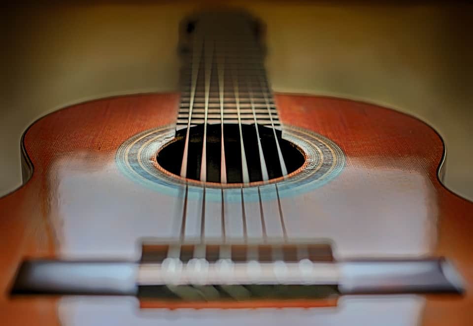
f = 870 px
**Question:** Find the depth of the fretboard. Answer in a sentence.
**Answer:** Along the camera's viewing axis, the fretboard is 0.793m out.

